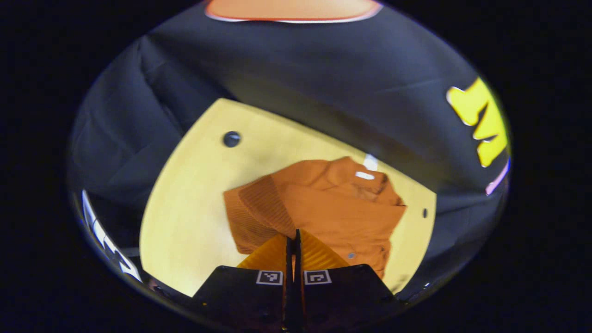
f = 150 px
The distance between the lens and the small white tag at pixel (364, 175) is 0.356 meters.
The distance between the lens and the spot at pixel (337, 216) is 0.310 meters.
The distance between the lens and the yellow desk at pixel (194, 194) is 0.294 meters.
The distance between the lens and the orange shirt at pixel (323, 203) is 0.316 meters.
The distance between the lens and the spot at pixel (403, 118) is 0.208 meters.
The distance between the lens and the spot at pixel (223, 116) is 0.382 meters.
